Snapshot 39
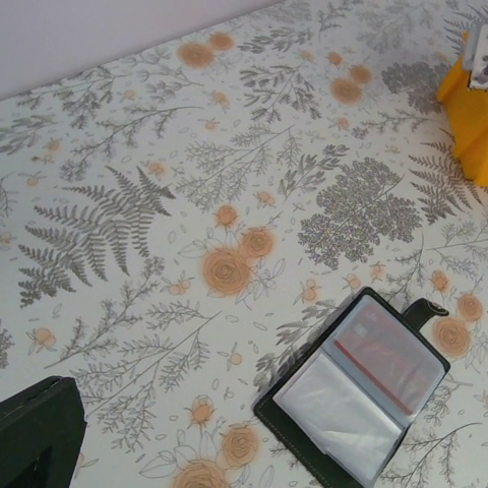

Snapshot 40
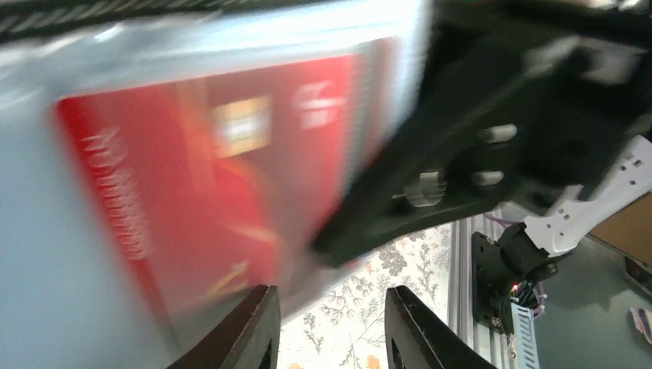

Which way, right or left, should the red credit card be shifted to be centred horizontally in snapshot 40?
right

